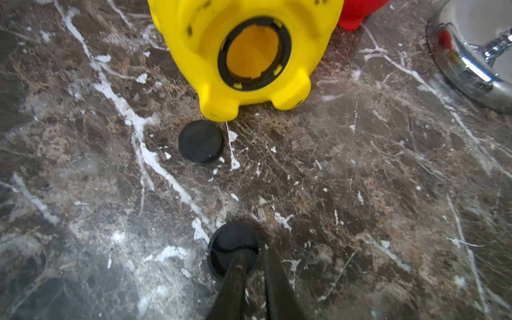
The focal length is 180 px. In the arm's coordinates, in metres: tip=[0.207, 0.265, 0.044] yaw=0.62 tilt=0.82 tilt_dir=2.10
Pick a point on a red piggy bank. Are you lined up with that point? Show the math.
Red piggy bank: at (351, 19)
Where the gripper would land if it went straight down: (251, 254)
Offset right in the image ≈ 0.102 m
Offset up in the image ≈ 0.210 m
Image right, in the arm's axes = (cos(yaw), sin(yaw)) = (cos(0.62), sin(0.62)) = (0.814, 0.581)
Image up, in the arm's axes = (-sin(yaw), cos(yaw)) = (-0.581, 0.814)
Move = offset right × image right + offset up × image up = 0.102 × (0.814, 0.581) + 0.210 × (-0.581, 0.814) = (-0.039, 0.230) m
Target = tip + move = (0.207, 0.265) + (-0.039, 0.230) = (0.168, 0.495) m
Length of the move = √((-0.039)² + 0.230²) = 0.233 m
Lined up (within 0.02 m)? 0.233 ≥ 0.02, so no
